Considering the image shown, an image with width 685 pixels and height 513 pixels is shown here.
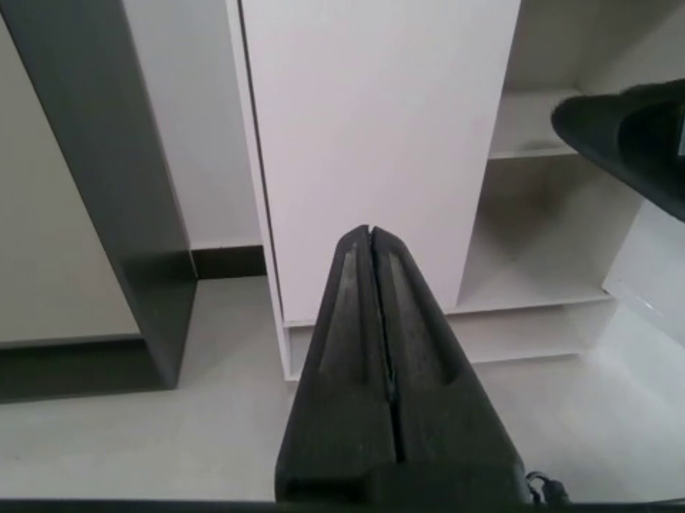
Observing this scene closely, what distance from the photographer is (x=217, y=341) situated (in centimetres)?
67.4

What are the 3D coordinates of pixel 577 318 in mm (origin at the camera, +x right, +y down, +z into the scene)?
(320, 84, 634)

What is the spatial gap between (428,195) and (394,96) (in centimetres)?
10.6

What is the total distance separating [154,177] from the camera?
1.939ft

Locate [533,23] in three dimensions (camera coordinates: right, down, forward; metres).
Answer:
(0.229, -0.280, 0.560)

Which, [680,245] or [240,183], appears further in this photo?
[240,183]

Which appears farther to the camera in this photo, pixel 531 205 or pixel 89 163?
pixel 531 205

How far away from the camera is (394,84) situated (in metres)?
0.37

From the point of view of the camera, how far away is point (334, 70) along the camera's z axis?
0.36 m

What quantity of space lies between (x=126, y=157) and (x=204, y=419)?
12.84 inches

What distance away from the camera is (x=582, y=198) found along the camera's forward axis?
1.988 ft

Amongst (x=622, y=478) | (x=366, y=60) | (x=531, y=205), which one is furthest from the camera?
(x=531, y=205)

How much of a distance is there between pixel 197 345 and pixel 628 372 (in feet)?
1.94

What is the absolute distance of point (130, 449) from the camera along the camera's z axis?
541 mm

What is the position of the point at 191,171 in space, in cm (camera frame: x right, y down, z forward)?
(-21.2, -12.0, 65.2)

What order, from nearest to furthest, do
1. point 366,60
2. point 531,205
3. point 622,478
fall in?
point 366,60, point 622,478, point 531,205

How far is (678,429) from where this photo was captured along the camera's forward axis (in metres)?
0.55

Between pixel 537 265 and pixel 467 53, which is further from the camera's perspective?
pixel 537 265

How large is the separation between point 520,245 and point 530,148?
0.622ft

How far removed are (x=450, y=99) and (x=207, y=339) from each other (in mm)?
480

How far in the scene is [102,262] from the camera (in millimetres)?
453

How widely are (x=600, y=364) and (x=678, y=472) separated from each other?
15.0 centimetres

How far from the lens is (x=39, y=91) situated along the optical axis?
13.57 inches
